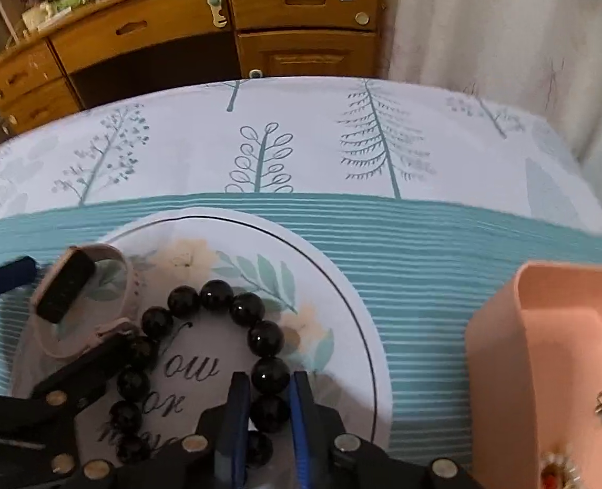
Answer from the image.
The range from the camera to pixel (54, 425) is 7.3 cm.
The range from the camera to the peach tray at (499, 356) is 9.9 cm.
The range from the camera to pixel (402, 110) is 23.0 cm.
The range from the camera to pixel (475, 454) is 10.0 cm.
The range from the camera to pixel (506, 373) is 9.2 cm.
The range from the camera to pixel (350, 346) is 13.1 cm.
